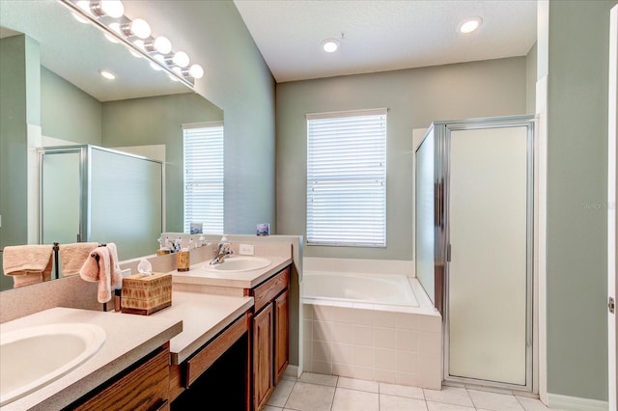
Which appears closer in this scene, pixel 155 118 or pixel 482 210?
pixel 155 118

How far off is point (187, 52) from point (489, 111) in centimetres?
290

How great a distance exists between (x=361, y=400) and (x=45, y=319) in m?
1.77

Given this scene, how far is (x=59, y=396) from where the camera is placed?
51 centimetres

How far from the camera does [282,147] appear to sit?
3297mm

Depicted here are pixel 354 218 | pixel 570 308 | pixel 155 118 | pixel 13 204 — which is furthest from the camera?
pixel 354 218

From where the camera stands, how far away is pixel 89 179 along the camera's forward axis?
110 centimetres

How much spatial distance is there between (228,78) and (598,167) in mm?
2748

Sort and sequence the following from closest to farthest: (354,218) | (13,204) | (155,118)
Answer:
(13,204) → (155,118) → (354,218)

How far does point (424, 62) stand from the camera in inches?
112

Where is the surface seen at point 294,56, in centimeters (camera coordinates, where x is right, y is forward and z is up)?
(-16, 287, 162)

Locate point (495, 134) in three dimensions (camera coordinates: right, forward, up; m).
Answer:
(1.38, 1.95, 0.52)

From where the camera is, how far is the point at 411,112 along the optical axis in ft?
9.68

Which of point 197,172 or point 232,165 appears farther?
point 232,165

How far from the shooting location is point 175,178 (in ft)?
5.38

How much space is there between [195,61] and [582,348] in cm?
327

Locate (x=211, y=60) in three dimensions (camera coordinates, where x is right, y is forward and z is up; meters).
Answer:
(-0.77, 2.11, 1.16)

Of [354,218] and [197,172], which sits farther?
[354,218]

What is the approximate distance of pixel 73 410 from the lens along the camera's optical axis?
0.54m

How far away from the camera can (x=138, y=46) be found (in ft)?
4.77

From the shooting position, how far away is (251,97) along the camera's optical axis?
266cm

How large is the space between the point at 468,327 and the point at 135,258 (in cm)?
227

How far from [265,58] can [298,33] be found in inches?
20.4
